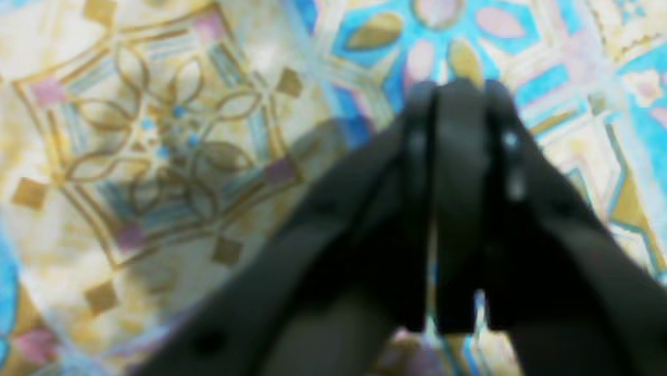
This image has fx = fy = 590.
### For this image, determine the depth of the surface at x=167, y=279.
7.2in

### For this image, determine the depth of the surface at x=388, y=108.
7.1in

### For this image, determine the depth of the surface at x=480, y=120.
3.8in

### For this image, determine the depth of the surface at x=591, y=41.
7.1in

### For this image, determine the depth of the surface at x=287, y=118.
7.0in

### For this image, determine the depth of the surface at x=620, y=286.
2.6in

